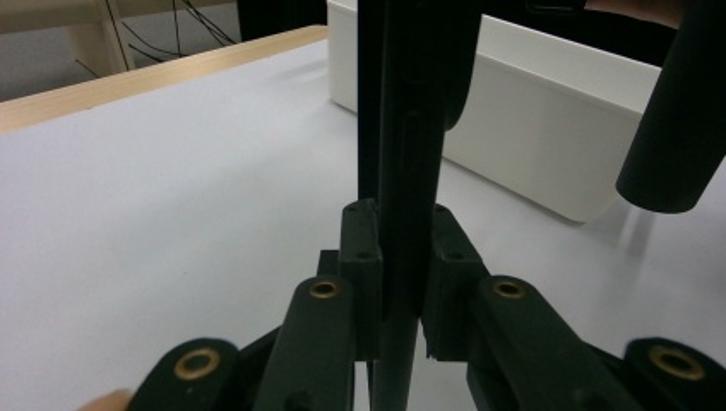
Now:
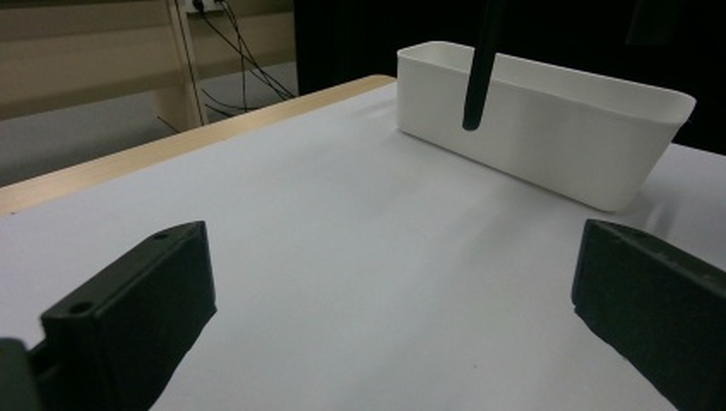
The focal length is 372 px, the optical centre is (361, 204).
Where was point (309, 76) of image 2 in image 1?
[252, 19]
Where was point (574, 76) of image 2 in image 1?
[547, 42]
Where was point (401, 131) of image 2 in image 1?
[333, 101]
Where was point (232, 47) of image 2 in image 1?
out of view
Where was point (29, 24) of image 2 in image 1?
out of view
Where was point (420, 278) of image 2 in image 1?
hidden
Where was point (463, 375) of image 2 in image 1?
out of view
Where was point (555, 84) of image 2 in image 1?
[523, 52]
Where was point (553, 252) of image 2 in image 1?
hidden
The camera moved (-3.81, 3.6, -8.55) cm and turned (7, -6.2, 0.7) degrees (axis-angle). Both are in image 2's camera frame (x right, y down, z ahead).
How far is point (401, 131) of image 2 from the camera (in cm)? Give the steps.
Same point in image 1: (333, 101)
Lens distortion: small
Corrected for the turn = (333, 101) rotated by (-7, 6.2, -0.7) degrees = (373, 149)
Shift in x = 373 - 401 = -28 px
Pixels from centre = 373 - 361 = 12 px
Depth = (focal length × move right - pixels from centre × move ahead) / shift = (372 × (-3.81) - 12 × (-8.55)) / (-28) = (-1417.32 - (-102.6)) / (-28) = -1314.72 / (-28) = 47.0 cm
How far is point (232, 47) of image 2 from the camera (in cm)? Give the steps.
Same point in image 1: out of view, so can't triangulate
Depth ≈ 162.3 cm
